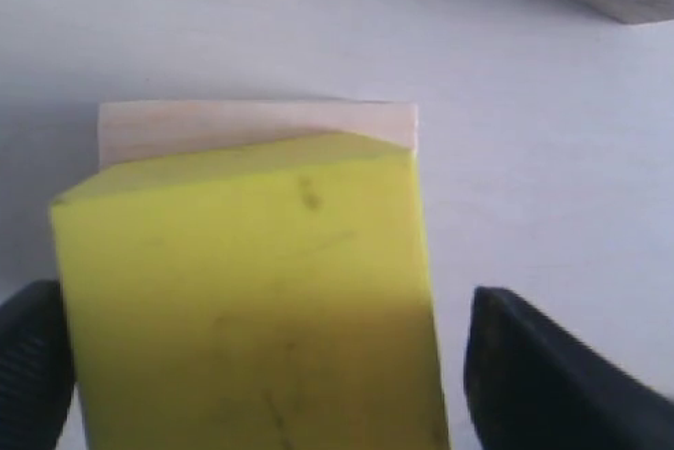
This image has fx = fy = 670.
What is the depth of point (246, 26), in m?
0.241
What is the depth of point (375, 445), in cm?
11.4
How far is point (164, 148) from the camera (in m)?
0.166
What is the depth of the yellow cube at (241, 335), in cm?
10.9
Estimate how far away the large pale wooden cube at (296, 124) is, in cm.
16.6
